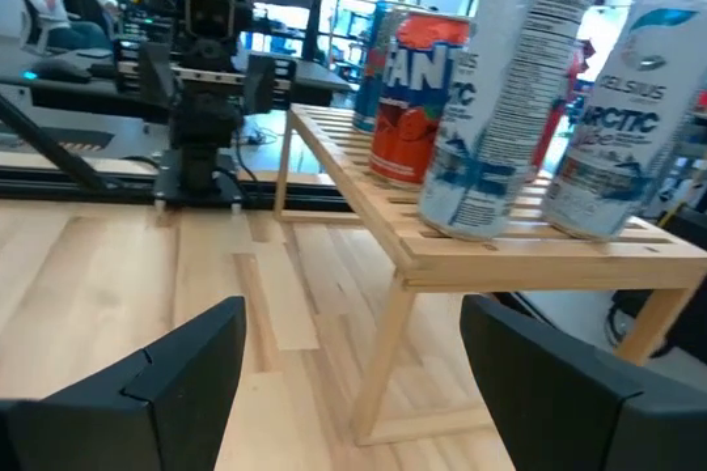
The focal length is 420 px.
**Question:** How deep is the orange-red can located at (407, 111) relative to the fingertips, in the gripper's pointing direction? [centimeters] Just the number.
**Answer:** 22.1

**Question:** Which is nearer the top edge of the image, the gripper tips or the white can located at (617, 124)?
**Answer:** The white can located at (617, 124).

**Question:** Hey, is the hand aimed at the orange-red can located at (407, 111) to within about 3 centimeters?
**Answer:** No.

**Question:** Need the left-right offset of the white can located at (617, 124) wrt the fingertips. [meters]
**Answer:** 0.178 right

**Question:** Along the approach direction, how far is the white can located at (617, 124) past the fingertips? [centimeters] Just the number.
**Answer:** 17.8

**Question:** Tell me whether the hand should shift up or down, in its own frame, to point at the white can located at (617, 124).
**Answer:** up

